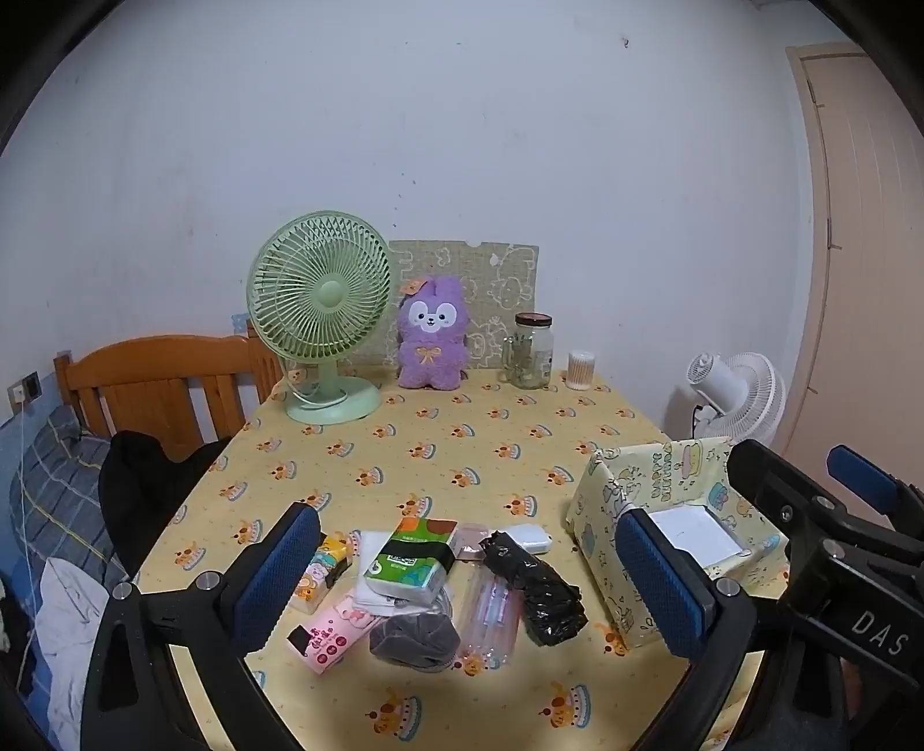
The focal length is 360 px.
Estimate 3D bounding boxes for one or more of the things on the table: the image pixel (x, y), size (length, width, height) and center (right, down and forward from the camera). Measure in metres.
gray cloth bundle: [422, 642]; [0.057, 0.027, 0.056]; [-0.033, 0.183, 0.183] m
black plastic bag: [554, 612]; [0.098, 0.041, 0.054]; [0.051, 0.169, 0.231] m

